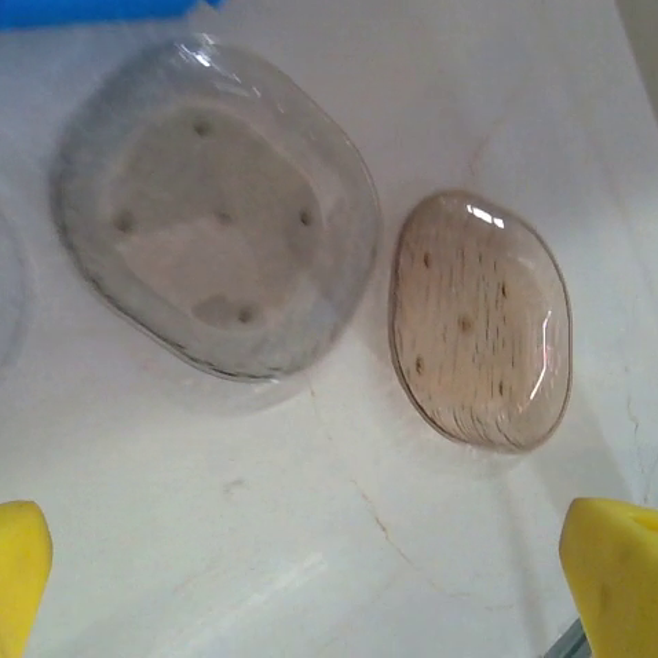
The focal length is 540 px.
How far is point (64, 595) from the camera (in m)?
0.194
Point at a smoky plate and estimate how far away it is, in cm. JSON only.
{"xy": [219, 204], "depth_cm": 25.2}
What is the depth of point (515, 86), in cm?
38.8
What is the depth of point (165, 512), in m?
0.217
